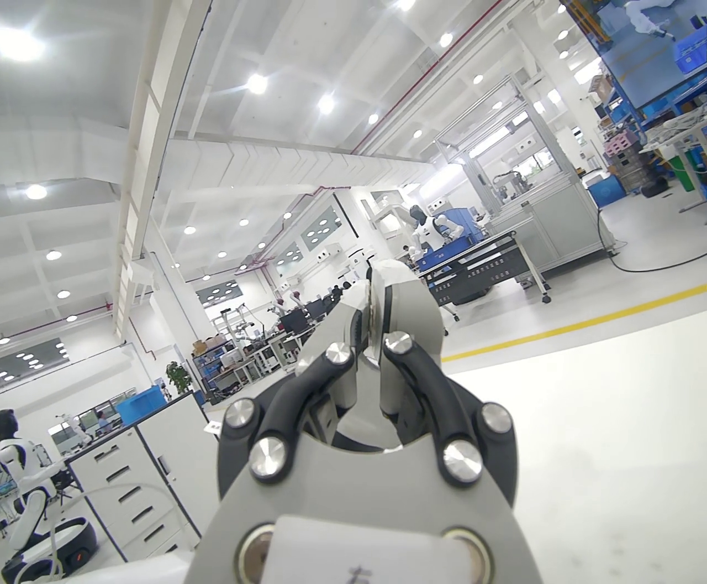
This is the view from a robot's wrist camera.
A string stretched from the spot at pixel (184, 367) to the spot at pixel (212, 391) would measure seventy-six centimetres.
The distance between the lens and the spot at pixel (184, 367) is five hundred eleven centimetres.
In this image, the depth of the spot at pixel (161, 378) is roughly six hundred centimetres.
